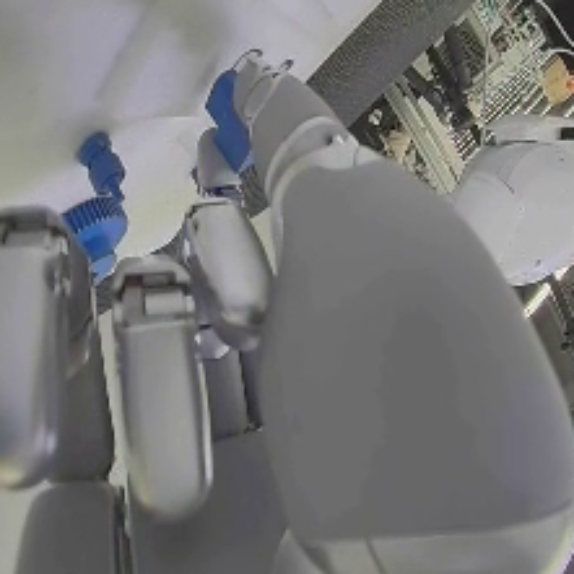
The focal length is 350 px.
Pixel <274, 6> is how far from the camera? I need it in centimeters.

12.3cm

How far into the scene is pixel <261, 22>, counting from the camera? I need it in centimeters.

12.8cm

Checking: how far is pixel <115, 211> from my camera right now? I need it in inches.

6.6in

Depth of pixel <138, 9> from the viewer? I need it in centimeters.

8.3cm

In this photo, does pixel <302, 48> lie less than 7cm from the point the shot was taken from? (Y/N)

N

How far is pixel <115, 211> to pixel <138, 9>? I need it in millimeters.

101mm

